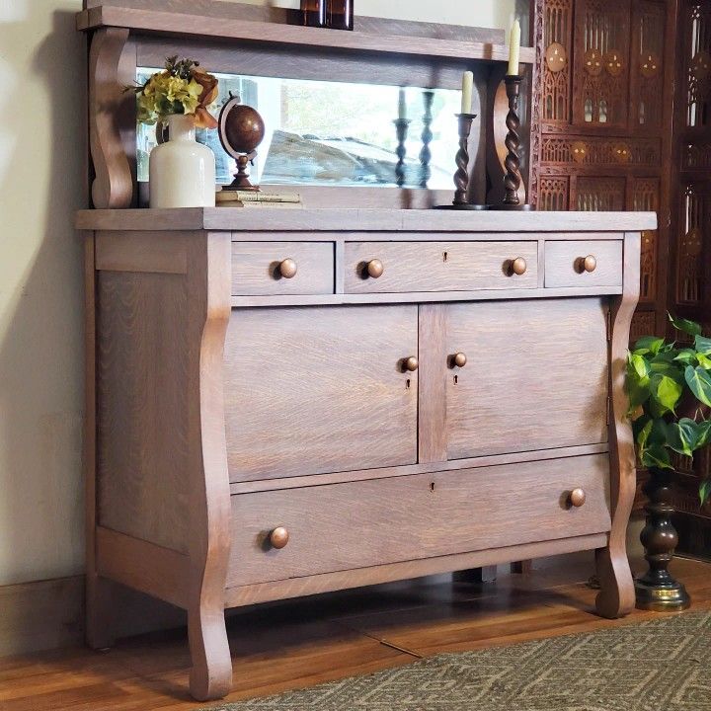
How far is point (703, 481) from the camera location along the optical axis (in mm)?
3557

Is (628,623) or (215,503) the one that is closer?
(215,503)

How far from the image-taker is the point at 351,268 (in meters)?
2.55

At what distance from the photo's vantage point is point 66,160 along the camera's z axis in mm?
2754

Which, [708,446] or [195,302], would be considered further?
[708,446]

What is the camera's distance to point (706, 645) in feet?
9.12

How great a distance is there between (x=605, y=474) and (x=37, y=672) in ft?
4.41

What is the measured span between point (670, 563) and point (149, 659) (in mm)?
1502

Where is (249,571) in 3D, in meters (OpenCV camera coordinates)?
(-0.21, 0.42, 2.49)

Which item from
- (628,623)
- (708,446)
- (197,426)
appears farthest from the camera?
(708,446)

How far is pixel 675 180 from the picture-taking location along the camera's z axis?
365cm

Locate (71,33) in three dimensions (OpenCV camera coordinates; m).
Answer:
(-0.61, -0.69, 2.73)

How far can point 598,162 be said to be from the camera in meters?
3.53

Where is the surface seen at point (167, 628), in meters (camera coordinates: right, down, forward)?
(-0.43, 0.63, 2.93)

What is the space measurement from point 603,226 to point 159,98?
1.04 meters

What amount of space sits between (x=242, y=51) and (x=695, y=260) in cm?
150

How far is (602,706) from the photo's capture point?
2.41 m

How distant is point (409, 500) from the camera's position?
8.82 feet

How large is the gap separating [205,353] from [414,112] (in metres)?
1.06

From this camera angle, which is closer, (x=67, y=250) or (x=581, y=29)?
(x=67, y=250)

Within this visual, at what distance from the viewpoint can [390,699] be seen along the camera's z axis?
95.6 inches

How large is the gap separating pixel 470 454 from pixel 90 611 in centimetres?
89

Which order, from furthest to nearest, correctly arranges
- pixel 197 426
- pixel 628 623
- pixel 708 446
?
pixel 708 446
pixel 628 623
pixel 197 426
